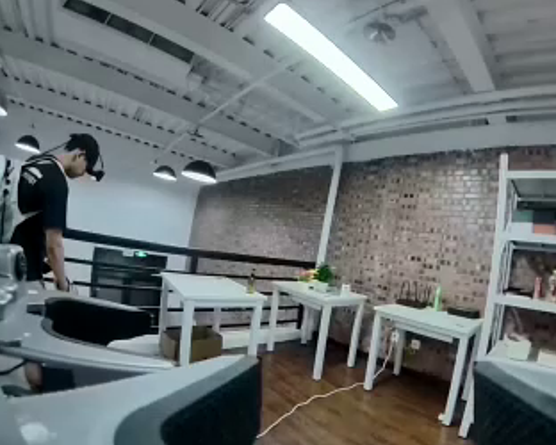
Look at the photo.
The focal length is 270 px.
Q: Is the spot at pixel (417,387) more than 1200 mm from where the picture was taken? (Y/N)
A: Y
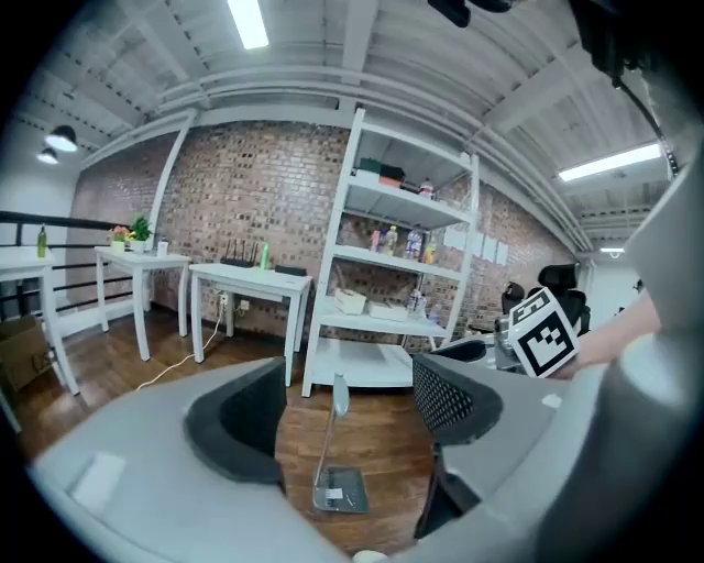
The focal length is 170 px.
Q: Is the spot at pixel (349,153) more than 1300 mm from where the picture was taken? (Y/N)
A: N
